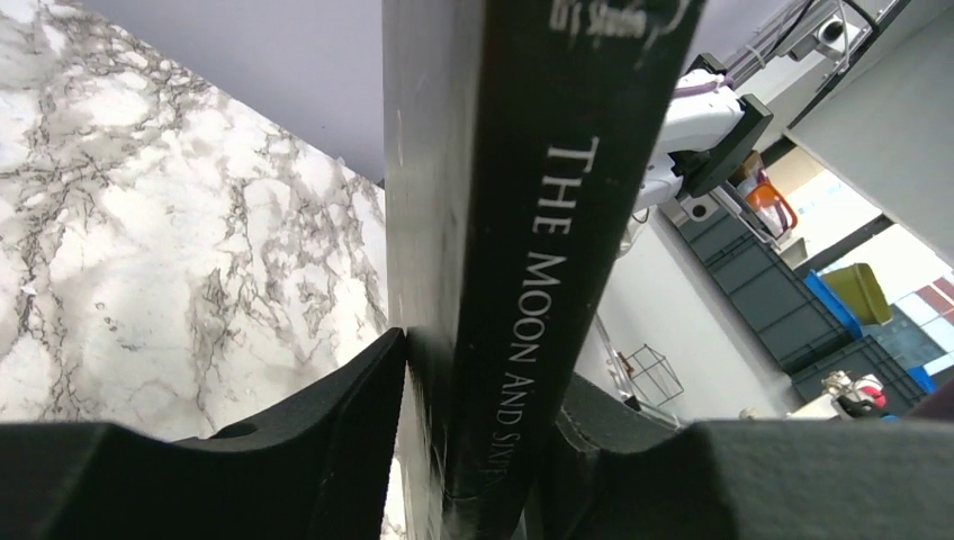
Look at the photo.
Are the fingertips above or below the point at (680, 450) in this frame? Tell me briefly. In the frame, the fingertips are above the point at (680, 450).
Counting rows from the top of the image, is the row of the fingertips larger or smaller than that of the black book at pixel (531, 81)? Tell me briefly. The row number is larger for the fingertips.
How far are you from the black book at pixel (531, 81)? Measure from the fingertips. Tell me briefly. About 10.9 centimeters from the black book at pixel (531, 81).
